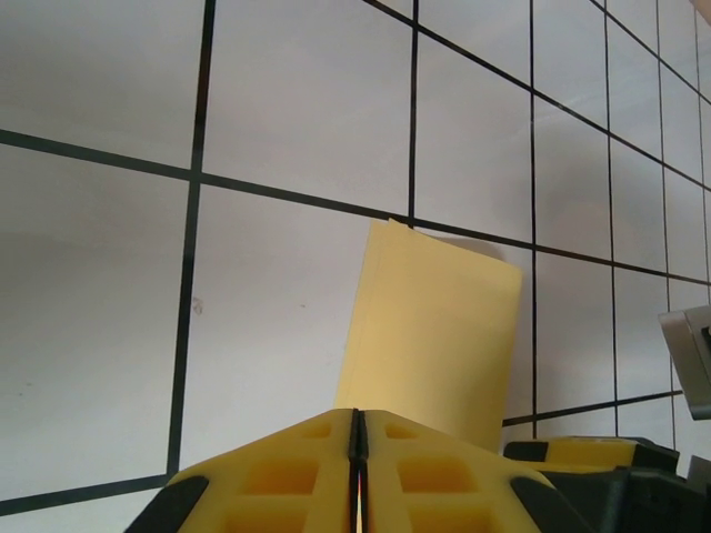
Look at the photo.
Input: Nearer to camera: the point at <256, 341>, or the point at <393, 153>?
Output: the point at <256, 341>
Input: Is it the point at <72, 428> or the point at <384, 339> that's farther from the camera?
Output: the point at <384, 339>
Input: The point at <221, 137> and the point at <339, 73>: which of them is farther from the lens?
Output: the point at <339, 73>
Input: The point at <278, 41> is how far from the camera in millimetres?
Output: 173 mm
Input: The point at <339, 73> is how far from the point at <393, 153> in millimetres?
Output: 42 mm
